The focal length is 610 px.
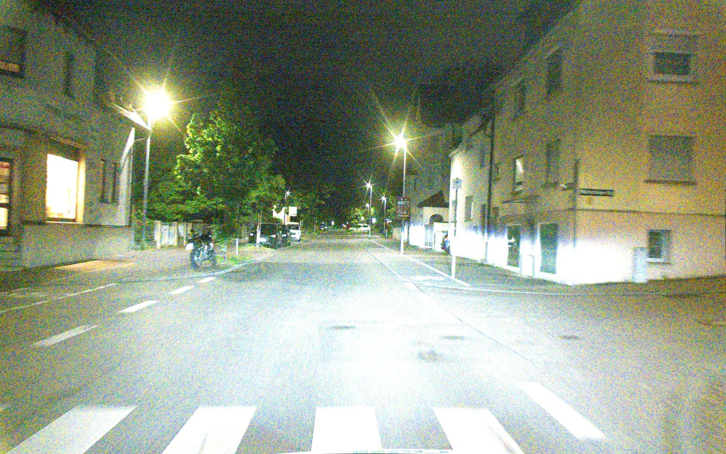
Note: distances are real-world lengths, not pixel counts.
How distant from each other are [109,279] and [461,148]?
20619 mm

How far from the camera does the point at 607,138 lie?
1673 centimetres

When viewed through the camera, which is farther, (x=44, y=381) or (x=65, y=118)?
(x=65, y=118)

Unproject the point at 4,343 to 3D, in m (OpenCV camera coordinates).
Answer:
(-4.62, 1.45, 7.74)

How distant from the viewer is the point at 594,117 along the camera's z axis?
1671 centimetres

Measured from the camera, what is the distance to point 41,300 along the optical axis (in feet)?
39.0

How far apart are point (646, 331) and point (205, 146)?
1831cm

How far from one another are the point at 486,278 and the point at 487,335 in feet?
31.0

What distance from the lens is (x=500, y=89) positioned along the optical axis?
985 inches

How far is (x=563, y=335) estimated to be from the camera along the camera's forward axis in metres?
9.00

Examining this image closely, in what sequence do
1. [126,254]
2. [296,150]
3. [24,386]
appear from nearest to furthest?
[24,386] → [126,254] → [296,150]

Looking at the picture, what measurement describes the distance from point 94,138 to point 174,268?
5431mm

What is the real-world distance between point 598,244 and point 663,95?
428cm

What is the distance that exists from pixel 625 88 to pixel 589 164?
221cm

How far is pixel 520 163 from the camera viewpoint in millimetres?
22209

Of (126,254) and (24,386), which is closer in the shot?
(24,386)

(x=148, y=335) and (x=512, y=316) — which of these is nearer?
(x=148, y=335)

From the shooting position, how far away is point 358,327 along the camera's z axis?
938 centimetres

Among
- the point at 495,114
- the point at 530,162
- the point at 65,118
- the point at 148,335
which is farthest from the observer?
the point at 495,114

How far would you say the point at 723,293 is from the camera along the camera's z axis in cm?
1338

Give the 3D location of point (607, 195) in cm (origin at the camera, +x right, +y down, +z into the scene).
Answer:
(652, -74, 1668)

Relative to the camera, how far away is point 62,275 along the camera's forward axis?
16051 millimetres

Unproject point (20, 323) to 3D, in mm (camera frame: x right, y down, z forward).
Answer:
(-5227, 1434, 9152)
